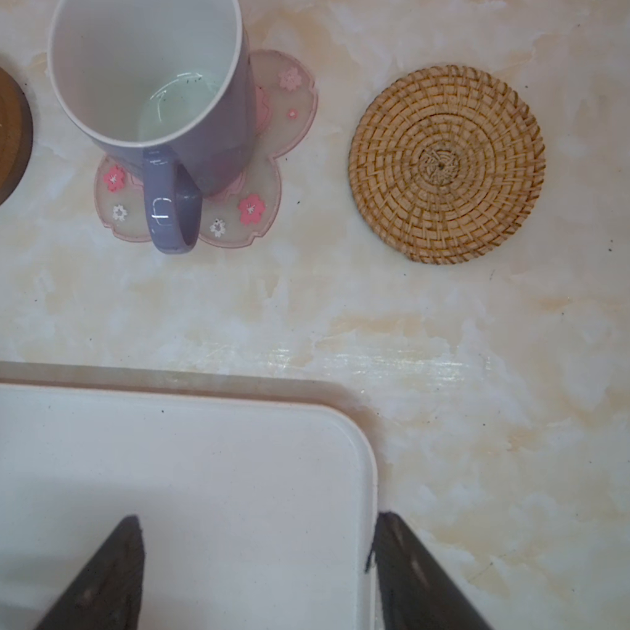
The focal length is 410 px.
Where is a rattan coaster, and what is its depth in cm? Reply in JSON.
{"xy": [447, 145], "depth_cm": 24.4}
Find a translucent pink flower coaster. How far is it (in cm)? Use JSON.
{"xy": [241, 209], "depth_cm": 25.7}
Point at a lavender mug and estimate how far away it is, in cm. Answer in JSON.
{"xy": [147, 50], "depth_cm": 23.2}
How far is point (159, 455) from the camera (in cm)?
24.9
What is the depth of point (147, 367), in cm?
25.6
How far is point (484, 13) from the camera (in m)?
0.252
